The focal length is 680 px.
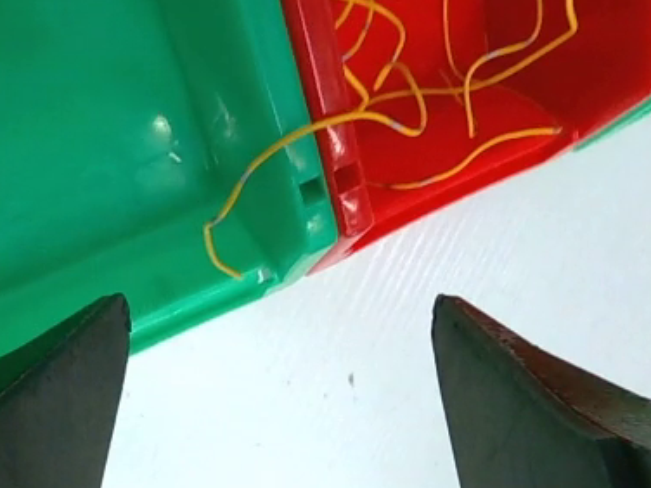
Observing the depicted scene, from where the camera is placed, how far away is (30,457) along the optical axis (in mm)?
92

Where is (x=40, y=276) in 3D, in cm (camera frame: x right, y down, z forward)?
(-9.6, 1.1, 22.3)

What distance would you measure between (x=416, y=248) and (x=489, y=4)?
0.342 ft

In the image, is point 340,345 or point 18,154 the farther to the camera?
point 340,345

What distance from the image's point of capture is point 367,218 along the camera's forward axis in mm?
183

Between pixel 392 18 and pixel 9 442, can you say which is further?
pixel 392 18

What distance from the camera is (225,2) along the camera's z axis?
151 mm

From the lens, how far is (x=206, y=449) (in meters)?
0.29

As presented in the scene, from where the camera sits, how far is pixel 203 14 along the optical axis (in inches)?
6.73

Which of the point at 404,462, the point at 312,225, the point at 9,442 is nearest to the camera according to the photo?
the point at 9,442

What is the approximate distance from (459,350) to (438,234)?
0.18m

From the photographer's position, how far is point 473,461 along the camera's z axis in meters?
0.12

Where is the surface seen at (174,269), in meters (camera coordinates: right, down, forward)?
(-0.049, 0.008, 0.217)

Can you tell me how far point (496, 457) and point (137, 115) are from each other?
161 millimetres

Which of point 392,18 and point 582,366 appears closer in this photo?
point 392,18

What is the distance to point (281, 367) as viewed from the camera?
293 mm

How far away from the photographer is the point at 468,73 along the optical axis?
25.0 cm

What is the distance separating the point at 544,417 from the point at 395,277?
21.4cm

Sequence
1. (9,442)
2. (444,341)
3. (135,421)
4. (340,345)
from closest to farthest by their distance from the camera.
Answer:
(9,442) → (444,341) → (135,421) → (340,345)

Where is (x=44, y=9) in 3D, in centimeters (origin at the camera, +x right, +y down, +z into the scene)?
(-8.3, -6.9, 19.5)

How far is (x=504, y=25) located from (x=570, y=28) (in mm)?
31

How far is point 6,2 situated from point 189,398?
164mm

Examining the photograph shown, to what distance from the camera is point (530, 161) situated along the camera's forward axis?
0.25m
